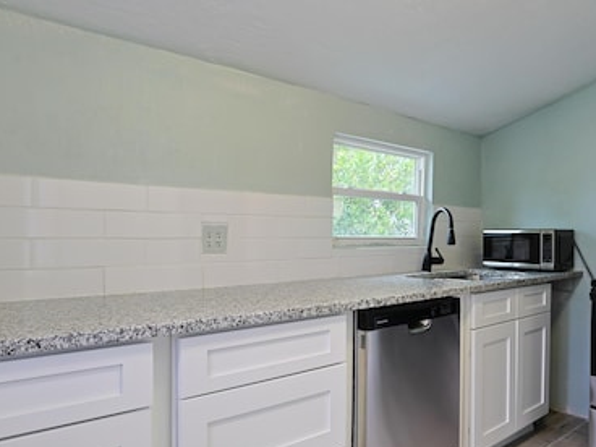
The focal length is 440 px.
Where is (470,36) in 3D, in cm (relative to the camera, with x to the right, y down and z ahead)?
(76, -82, 200)

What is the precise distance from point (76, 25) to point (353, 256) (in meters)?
1.60

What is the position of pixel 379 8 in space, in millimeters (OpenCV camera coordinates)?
(305, -808, 1700)

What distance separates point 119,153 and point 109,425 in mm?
966

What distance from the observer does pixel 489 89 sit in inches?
99.3

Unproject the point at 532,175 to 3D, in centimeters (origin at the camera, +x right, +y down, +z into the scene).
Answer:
(152, -30, 293)

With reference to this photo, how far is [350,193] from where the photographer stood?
241 centimetres

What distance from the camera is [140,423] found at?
40.6 inches

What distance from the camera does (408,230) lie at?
9.19 feet

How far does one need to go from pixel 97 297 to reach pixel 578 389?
2807 millimetres

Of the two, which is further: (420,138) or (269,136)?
(420,138)

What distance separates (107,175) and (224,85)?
0.64m

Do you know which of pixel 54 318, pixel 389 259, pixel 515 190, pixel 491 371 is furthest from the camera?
pixel 515 190

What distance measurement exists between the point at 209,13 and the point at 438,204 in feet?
6.15

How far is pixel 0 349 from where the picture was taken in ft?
2.74

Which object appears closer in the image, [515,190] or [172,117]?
[172,117]

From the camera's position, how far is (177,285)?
1.68 m

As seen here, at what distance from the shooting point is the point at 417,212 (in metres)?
2.83

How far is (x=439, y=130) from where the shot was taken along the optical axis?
9.45 feet

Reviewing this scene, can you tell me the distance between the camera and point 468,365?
1.96 m

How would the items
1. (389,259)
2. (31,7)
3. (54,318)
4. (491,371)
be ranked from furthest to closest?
(389,259) → (491,371) → (31,7) → (54,318)

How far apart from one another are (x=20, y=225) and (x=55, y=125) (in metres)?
0.36

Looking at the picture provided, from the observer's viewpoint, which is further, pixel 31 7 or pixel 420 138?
pixel 420 138
